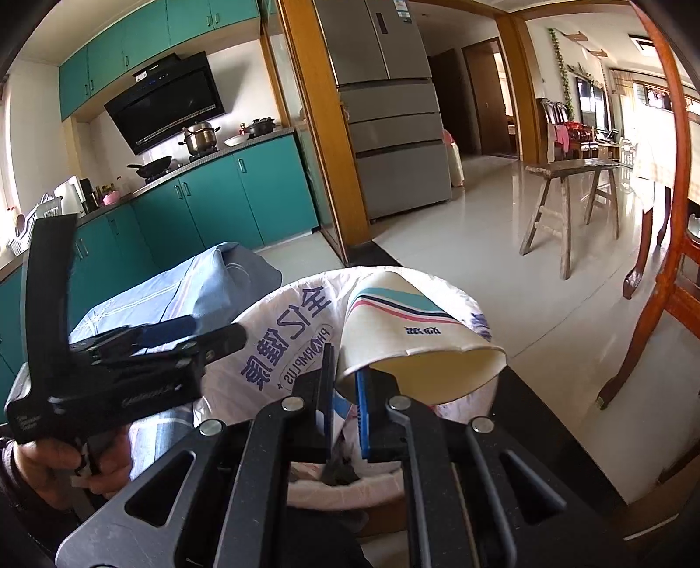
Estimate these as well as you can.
closer one (the spot at pixel (383,104), the spot at pixel (498,441)): The spot at pixel (498,441).
estimated depth of the spot at pixel (218,125): 1.76 m.
viewer distance to the spot at pixel (255,176): 1.63 m.
